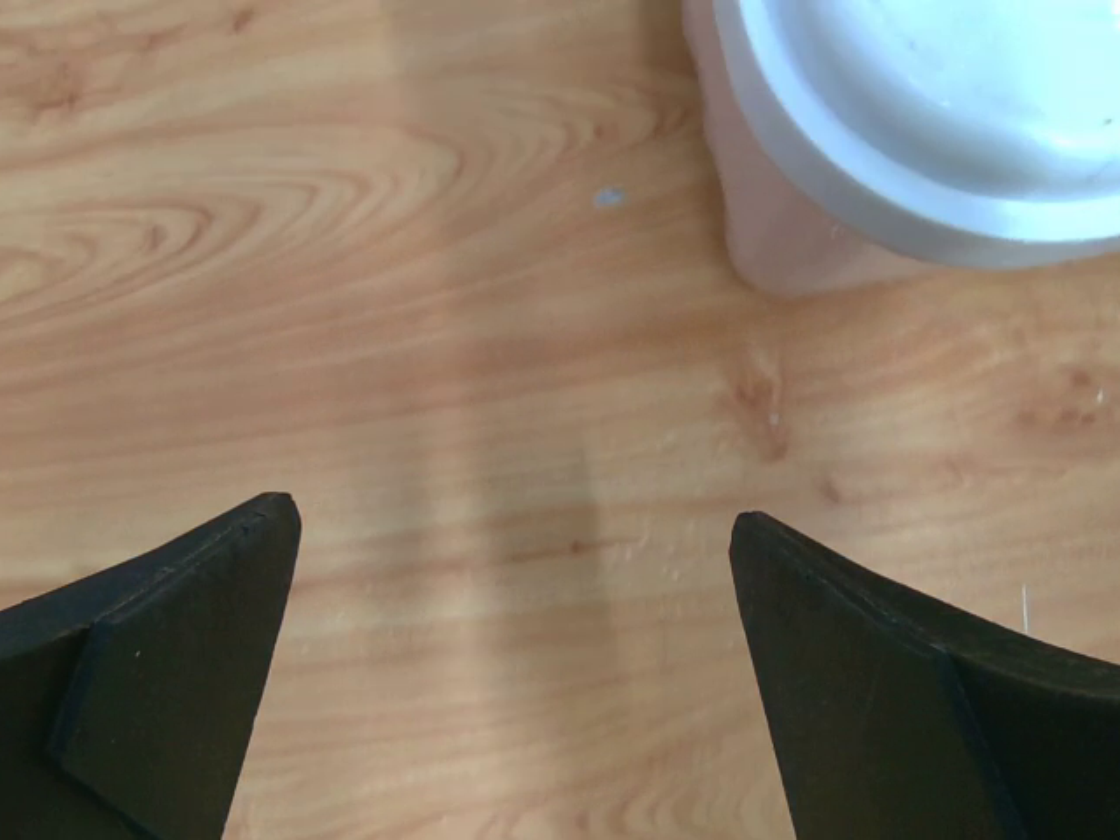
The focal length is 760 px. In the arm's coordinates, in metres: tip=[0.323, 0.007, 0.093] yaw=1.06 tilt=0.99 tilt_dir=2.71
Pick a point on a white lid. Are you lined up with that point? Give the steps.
White lid: pixel (1010, 132)
Going straight down, the gripper lands at: (545, 519)
Error right in the picture ≈ 0.059 m
Error up in the picture ≈ 0.042 m
Picture right, in the arm's axes = (cos(yaw), sin(yaw)) = (cos(1.06), sin(1.06)) = (0.489, 0.872)
Picture up, in the arm's axes = (-sin(yaw), cos(yaw)) = (-0.872, 0.489)
Move = error right · picture right + error up · picture up = 0.059 · (0.489, 0.872) + 0.042 · (-0.872, 0.489) = (-0.008, 0.072) m
New position = tip + move = (0.323, 0.007) + (-0.008, 0.072) = (0.315, 0.079) m
Length of the move = √((-0.008)² + 0.072²) = 0.072 m
Lined up (within 0.02 m)? 0.072 ≥ 0.02, so no
